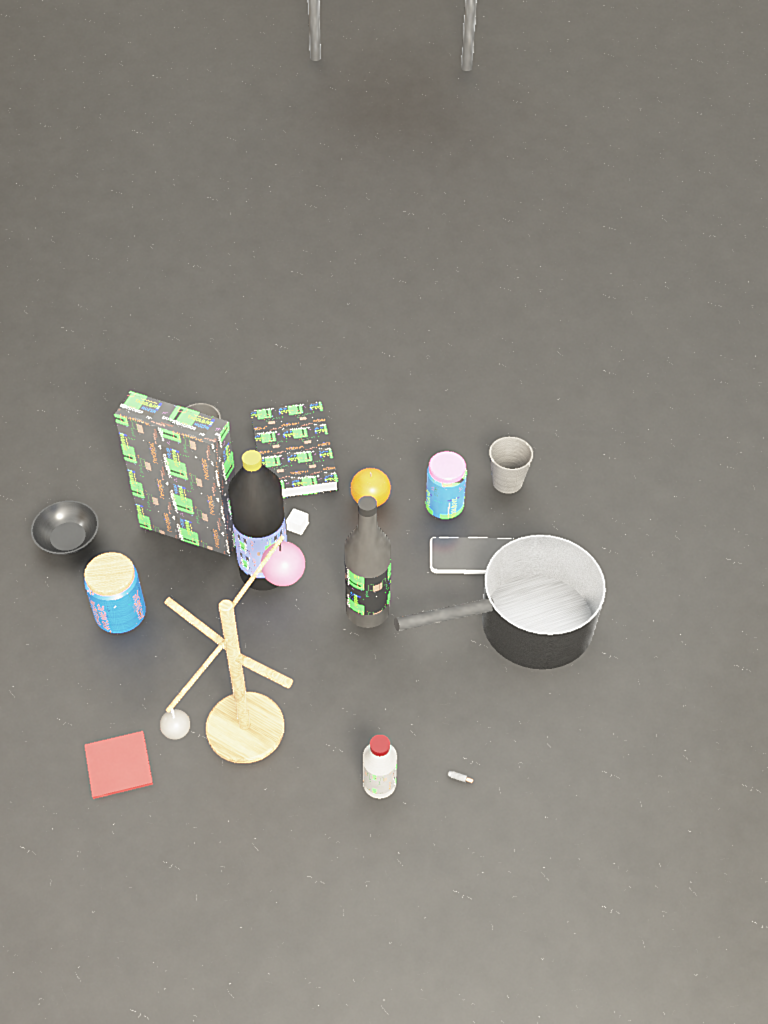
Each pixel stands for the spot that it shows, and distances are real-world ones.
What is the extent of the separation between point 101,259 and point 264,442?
2.176 feet

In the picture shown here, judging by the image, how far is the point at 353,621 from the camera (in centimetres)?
225.0

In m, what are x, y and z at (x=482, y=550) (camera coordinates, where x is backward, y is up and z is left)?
(-2.341, -0.069, -0.177)

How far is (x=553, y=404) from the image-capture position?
8.428ft

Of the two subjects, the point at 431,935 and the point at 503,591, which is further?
the point at 503,591

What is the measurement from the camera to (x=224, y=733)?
2107mm

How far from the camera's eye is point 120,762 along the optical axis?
2.083m

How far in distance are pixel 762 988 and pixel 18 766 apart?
118.0cm

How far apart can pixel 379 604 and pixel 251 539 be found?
241 millimetres

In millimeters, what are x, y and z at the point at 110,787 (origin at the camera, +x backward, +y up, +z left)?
(-2057, -434, 431)

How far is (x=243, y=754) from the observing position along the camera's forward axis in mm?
2085

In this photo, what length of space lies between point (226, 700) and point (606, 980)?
28.88 inches

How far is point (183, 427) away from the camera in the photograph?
6.947 ft

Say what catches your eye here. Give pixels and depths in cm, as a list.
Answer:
- bottle (367, 568): 210.8 cm
- bowl (64, 527): 237.0 cm

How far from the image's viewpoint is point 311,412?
2515mm

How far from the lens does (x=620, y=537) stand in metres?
2.371

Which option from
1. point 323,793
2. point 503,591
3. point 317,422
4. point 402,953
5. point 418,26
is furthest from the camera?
point 418,26

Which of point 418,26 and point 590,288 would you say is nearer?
point 590,288
